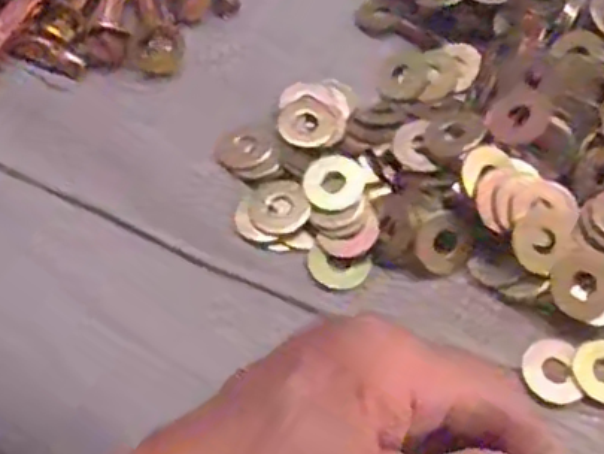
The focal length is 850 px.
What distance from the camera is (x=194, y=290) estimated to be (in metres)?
0.346

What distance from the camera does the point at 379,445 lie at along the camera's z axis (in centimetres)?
19.9

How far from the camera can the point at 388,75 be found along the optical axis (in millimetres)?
327

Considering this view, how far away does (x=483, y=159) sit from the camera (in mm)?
271

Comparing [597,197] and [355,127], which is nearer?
[597,197]

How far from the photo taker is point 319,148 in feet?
0.991

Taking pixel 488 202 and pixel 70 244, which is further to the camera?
pixel 70 244

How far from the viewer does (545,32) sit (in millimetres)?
298

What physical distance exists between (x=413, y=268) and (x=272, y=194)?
0.182ft

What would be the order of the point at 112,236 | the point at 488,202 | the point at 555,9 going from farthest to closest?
the point at 112,236, the point at 555,9, the point at 488,202

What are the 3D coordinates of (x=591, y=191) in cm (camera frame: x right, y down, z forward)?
(9.6, -1.2, 27.8)

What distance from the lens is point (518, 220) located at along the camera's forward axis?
10.56 inches

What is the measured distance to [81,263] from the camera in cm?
33.3

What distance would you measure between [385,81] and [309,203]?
0.223ft

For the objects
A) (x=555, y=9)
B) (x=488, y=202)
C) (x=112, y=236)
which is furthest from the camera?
(x=112, y=236)

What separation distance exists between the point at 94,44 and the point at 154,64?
0.024 m

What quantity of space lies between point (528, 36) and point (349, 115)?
0.070 m

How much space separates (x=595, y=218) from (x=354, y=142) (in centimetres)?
8.7

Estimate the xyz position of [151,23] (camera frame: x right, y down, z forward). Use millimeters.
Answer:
(-59, -80, 331)

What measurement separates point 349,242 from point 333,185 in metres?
0.022

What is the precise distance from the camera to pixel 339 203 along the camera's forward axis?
11.41 inches

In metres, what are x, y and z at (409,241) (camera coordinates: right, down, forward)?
(0.036, 0.005, 0.282)

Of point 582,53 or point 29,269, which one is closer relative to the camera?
point 582,53
